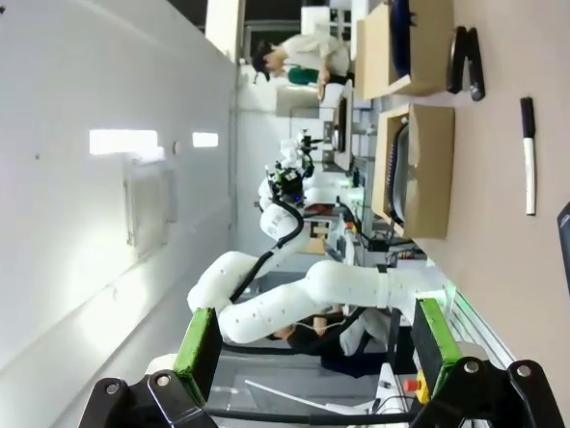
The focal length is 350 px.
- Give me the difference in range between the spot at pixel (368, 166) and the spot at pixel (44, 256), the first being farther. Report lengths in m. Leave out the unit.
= 0.92
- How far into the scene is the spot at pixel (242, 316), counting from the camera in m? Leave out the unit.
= 0.89
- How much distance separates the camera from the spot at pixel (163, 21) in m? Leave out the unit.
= 2.83
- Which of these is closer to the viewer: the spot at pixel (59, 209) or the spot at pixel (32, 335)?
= spot at pixel (32, 335)
